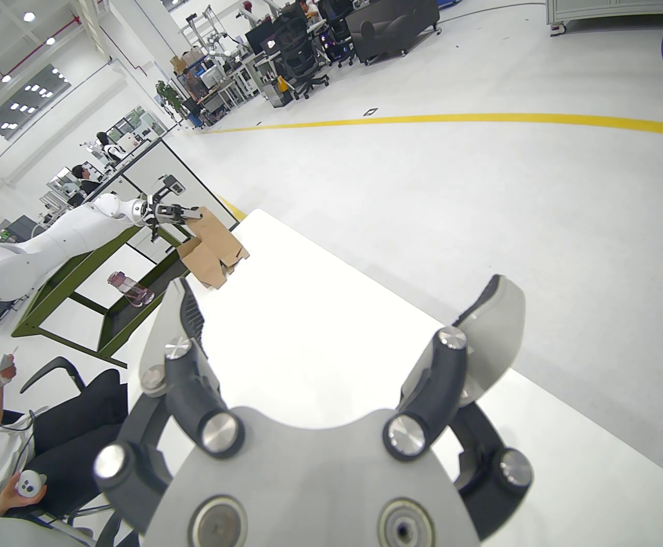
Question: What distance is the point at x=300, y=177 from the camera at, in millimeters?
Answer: about 2092 millimeters

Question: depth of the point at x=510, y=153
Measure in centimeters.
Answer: about 127.5 centimeters

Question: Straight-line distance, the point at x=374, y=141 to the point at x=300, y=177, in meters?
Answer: about 0.667 meters

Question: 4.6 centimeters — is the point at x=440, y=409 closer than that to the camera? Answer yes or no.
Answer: no

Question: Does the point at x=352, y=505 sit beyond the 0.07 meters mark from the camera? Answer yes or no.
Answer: no

